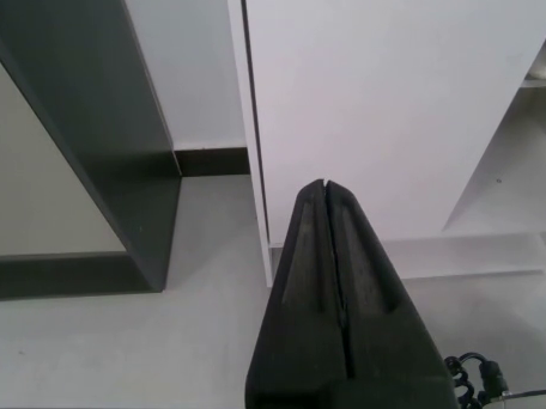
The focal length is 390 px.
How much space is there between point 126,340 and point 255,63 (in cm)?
51.7

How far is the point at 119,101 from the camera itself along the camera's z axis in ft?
1.823

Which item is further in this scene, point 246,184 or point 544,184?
point 246,184

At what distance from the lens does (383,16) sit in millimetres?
320

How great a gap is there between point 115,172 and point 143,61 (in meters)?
0.231

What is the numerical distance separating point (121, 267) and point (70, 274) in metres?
0.091

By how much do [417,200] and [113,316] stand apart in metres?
0.533

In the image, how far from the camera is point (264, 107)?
0.387 m

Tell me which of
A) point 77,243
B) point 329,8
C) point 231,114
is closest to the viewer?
point 329,8

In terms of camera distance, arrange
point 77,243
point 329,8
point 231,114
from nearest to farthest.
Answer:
point 329,8
point 77,243
point 231,114

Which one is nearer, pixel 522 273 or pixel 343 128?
pixel 343 128

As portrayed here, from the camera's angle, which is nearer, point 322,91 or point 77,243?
point 322,91

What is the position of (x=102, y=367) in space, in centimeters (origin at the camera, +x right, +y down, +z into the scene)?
(-27.2, 26.1, 63.1)

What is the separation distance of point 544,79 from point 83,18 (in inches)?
21.24

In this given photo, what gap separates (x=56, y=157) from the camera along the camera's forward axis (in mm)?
434

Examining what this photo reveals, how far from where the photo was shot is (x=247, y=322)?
26.09 inches

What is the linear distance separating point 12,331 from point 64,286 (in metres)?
0.105

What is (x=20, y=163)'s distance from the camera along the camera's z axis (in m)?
0.439

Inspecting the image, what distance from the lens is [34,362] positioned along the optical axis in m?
0.641

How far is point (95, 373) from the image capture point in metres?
0.626

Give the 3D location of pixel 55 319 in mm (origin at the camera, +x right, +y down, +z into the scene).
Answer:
(-371, 198, 682)

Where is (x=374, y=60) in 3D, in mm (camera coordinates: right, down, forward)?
(92, -131, 351)

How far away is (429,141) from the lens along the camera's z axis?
16.98 inches
